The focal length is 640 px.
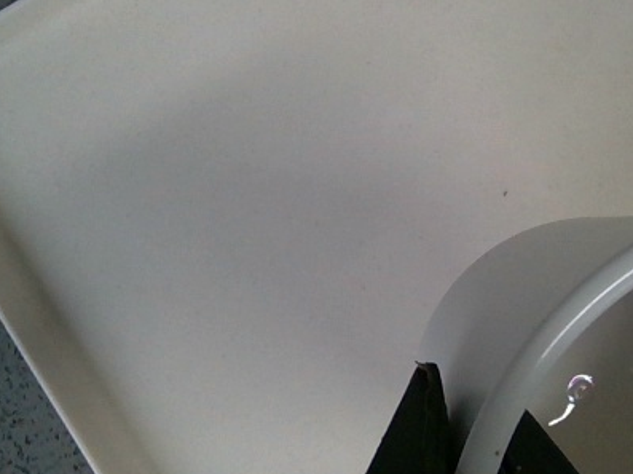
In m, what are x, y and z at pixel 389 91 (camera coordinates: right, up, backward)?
(0.027, 0.053, -0.233)

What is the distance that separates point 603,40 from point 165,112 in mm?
165

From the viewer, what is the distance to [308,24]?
240mm

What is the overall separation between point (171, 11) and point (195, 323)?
115 mm

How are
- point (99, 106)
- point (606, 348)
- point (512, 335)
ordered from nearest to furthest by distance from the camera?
point (512, 335), point (606, 348), point (99, 106)

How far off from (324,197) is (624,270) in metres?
0.165

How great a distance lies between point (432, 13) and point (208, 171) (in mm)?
102

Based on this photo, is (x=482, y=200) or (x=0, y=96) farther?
(x=0, y=96)

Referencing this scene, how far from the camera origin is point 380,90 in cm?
23.3

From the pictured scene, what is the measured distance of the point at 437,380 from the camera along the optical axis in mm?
90

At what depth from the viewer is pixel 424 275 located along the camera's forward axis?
219 millimetres

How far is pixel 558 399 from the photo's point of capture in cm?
15.9

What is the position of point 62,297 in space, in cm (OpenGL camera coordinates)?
(-8.6, -2.1, -22.9)

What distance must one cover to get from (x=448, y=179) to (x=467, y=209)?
13mm

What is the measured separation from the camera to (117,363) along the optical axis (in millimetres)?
223

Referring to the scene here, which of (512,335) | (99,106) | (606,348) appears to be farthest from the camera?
(99,106)

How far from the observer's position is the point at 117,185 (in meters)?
0.235

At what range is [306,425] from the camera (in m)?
0.214

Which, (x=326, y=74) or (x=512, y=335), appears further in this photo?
(x=326, y=74)

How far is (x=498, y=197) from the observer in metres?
0.222

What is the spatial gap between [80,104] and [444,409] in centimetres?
20.0

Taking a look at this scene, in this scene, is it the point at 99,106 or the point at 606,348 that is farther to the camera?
the point at 99,106

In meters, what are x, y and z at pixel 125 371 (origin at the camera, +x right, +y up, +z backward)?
(-0.064, -0.045, -0.222)
